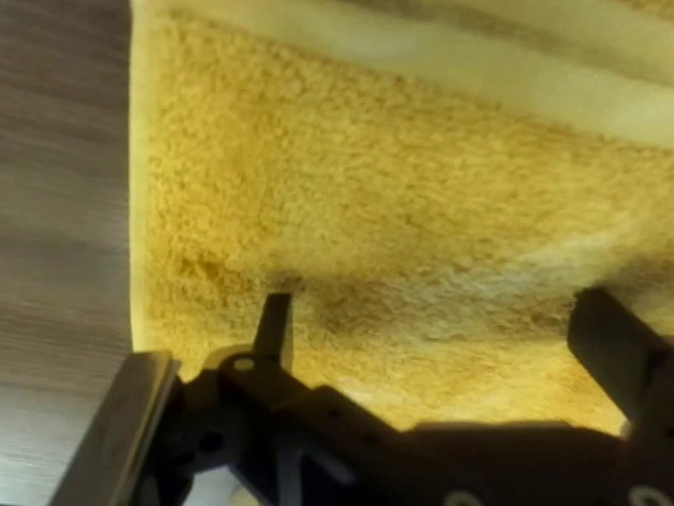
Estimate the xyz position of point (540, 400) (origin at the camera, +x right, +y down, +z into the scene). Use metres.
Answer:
(0.073, 0.053, 0.183)

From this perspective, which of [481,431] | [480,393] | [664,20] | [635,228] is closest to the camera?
[481,431]

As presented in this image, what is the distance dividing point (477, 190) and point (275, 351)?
0.068 meters

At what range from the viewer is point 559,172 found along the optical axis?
13.7 cm

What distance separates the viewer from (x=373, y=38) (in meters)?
0.118

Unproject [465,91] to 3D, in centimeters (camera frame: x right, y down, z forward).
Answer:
(3.1, -3.9, 12.5)

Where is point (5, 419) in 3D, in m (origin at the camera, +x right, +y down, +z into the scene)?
(-0.158, 0.080, 0.249)

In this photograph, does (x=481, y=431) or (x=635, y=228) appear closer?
(x=481, y=431)

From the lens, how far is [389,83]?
0.405ft

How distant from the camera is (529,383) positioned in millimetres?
178

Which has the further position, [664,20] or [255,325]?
[255,325]

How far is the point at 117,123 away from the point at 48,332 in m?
0.105

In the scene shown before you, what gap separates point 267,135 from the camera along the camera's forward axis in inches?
5.14

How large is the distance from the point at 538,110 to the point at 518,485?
89 mm

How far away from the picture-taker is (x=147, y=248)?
0.148 m

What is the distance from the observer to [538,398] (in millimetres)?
182

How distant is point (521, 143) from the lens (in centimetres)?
13.2

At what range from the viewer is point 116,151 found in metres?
0.147

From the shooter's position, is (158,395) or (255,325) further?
(255,325)

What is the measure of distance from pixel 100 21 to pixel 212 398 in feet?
0.302

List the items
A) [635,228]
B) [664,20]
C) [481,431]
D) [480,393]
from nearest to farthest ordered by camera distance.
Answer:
[481,431], [664,20], [635,228], [480,393]

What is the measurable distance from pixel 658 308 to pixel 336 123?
0.119m

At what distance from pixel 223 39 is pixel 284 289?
0.071 metres
